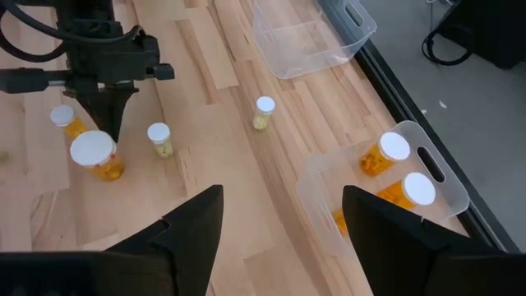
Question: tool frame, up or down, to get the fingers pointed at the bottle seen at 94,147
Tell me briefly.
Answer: Move down.

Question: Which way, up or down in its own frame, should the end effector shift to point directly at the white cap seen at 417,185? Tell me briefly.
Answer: Move the gripper down.

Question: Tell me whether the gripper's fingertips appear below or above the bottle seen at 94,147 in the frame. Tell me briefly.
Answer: In the frame, the gripper's fingertips are below the bottle seen at 94,147.

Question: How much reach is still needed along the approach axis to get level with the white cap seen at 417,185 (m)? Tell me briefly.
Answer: The white cap seen at 417,185: 0.221 m.

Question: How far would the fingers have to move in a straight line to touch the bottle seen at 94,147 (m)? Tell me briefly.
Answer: Something like 0.287 m.

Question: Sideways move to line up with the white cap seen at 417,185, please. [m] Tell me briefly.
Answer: Best guess: 0.197 m right.

